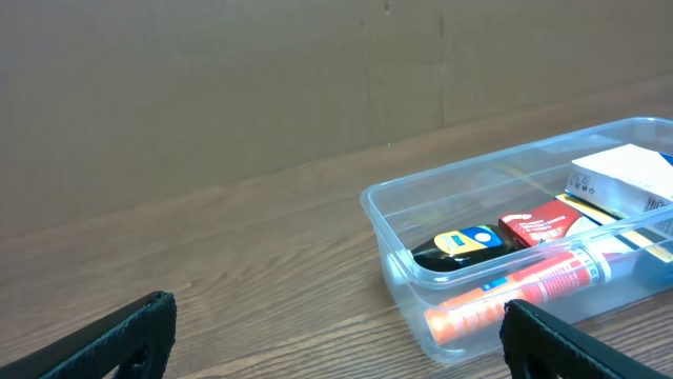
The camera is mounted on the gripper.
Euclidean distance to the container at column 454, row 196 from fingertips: 26 cm
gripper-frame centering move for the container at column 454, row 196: right: 11 cm, then down: 8 cm
